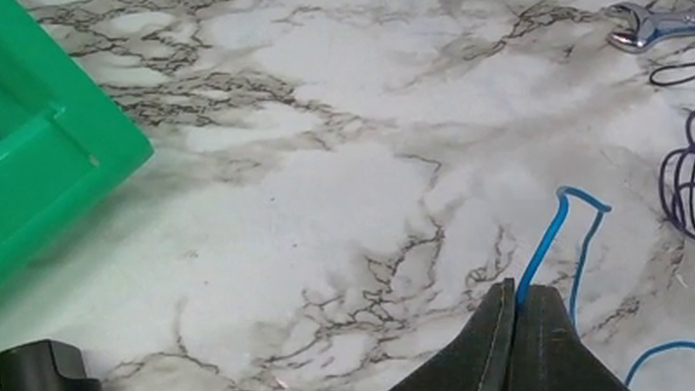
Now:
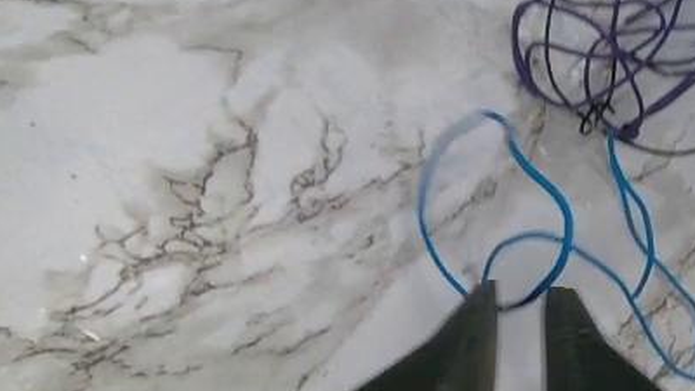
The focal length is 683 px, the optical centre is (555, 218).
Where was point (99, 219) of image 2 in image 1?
[307, 284]
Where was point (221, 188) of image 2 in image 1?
[409, 272]
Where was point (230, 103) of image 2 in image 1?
[426, 203]
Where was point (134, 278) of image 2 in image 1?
[326, 339]
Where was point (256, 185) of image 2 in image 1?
[437, 273]
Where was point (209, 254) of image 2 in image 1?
[390, 328]
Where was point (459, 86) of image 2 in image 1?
[613, 214]
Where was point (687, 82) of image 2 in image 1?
out of view
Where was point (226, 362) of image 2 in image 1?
out of view
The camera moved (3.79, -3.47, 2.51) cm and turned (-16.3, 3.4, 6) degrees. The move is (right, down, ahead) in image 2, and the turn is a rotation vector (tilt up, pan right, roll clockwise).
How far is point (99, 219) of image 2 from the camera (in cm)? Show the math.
Match in image 1: (307, 284)
Lens distortion: small
Without the rotation = (307, 284) rotated by (16.3, -3.4, -6) degrees = (256, 116)
Parallax in x = 256 - 99 = 157 px
Pixels from centre = 256 - 555 = -299 px
Depth = (focal length * move right - pixels from centre * move ahead) / parallax = (683 * 3.79 - (-299) * 2.51) / 157 = (2588.57 - (-750.49)) / 157 = 3339.06 / 157 = 21.3 cm
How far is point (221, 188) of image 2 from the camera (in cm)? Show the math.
Match in image 1: (409, 272)
Lens distortion: small
Without the rotation = (409, 272) rotated by (16.3, -3.4, -6) degrees = (360, 93)
Parallax in x = 360 - 221 = 139 px
Pixels from centre = 360 - 555 = -195 px
Depth = (focal length * move right - pixels from centre * move ahead) / parallax = (683 * 3.79 - (-195) * 2.51) / 139 = (2588.57 - (-489.45)) / 139 = 3078.02 / 139 = 22.1 cm
